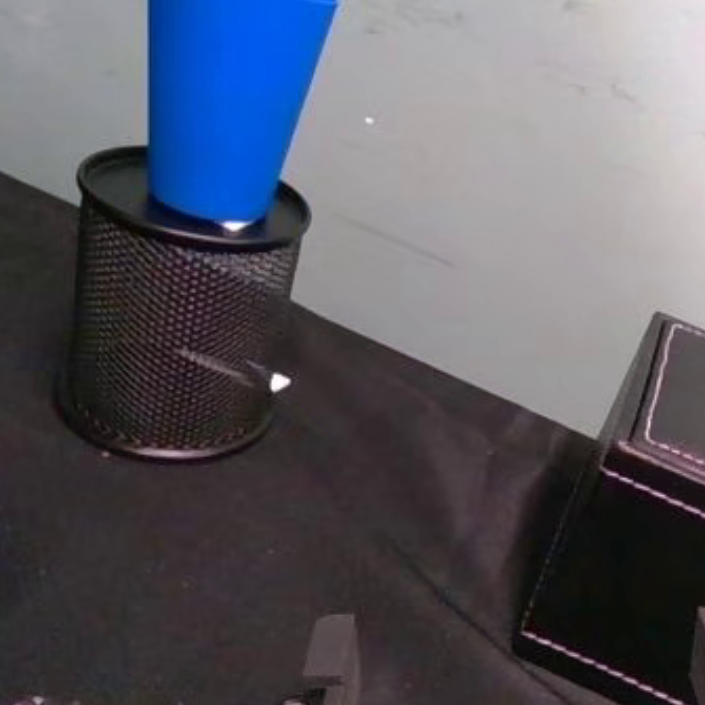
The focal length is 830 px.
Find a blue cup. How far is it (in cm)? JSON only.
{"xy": [240, 28], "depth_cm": 25.8}
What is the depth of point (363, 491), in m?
0.344
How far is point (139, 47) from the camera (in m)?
0.748
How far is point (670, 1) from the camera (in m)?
0.585
